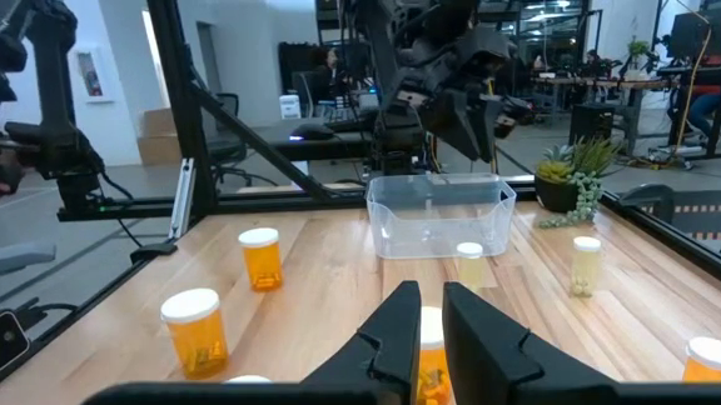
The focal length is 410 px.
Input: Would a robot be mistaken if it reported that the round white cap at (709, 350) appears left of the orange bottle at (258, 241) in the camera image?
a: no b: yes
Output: b
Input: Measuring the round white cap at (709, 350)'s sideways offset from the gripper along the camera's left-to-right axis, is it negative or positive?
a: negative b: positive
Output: b
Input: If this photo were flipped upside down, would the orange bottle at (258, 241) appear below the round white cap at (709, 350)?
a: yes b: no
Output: a
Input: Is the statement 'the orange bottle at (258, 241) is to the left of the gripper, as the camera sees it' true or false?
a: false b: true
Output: b
